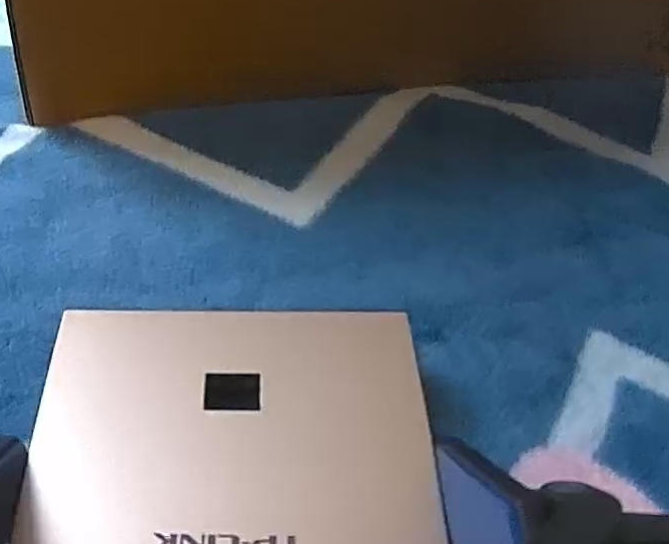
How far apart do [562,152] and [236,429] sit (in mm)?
191

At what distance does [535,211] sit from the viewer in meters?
0.253

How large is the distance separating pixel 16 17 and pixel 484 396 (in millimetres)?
198

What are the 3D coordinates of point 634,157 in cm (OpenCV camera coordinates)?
(12.4, -4.6, 28.8)

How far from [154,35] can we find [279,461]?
17.6 cm

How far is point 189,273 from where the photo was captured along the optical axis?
21.6cm

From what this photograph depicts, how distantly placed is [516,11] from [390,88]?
6.5 centimetres

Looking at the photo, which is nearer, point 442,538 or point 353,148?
point 442,538

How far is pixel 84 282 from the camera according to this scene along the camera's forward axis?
209 mm

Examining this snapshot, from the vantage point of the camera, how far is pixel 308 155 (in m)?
0.265

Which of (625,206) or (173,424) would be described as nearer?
(173,424)

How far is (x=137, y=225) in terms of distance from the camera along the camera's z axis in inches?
9.04

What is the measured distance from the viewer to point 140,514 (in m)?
0.133

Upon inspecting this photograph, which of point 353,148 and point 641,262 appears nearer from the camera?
point 641,262

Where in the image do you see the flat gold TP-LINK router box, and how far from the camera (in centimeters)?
(233, 465), 14.3 centimeters

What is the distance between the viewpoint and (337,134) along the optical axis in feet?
0.908

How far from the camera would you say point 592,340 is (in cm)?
21.0

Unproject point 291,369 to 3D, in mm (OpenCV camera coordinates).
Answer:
(-9, 21, 163)
